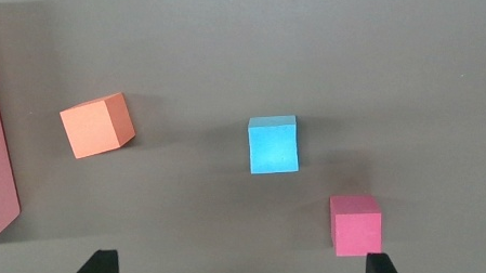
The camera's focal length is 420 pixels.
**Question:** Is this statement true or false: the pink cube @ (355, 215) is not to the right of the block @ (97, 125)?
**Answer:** False.

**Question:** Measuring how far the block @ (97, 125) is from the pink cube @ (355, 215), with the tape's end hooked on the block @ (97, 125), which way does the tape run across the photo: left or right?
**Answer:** Right.

